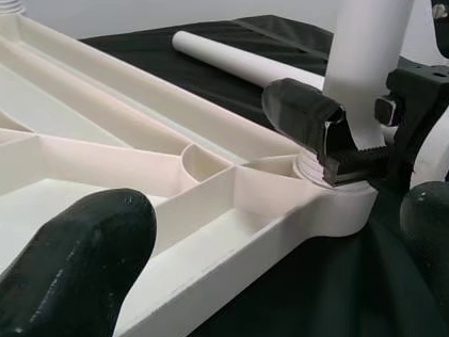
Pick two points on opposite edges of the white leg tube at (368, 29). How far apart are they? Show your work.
Real span: about 2.9 cm
Endpoints: (337, 22), (402, 37)
Span in pixels = sqrt((402 - 337)^2 + (37 - 22)^2) = 67 px
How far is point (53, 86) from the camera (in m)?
0.338
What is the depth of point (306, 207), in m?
0.209
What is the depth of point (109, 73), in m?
0.349
